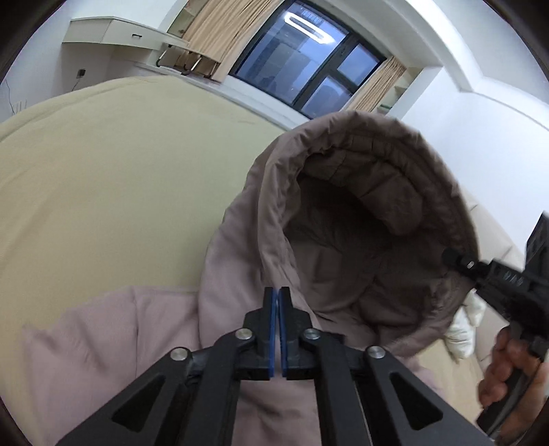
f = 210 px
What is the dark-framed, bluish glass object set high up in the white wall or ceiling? A window
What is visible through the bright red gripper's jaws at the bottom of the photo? The gripper is black, not red.
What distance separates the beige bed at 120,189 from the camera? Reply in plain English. The camera is separated from the beige bed at 120,189 by 21.0cm.
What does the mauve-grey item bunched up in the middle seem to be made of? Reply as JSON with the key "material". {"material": "fabric"}
